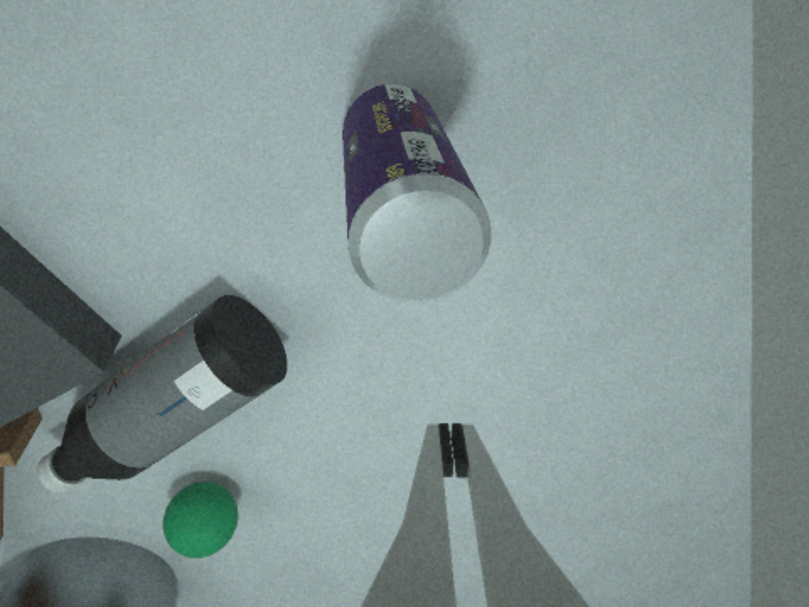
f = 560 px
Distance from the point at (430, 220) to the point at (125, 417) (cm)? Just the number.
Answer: 24.4
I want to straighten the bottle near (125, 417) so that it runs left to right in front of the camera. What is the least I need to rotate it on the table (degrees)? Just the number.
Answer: 35
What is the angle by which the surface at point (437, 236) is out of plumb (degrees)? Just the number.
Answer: 90
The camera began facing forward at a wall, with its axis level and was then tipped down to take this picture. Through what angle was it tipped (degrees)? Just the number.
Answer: 55
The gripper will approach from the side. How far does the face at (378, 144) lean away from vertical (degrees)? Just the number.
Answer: 0
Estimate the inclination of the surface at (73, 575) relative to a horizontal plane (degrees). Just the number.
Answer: 84
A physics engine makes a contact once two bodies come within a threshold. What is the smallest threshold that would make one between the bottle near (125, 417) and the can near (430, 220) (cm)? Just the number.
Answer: 11.3
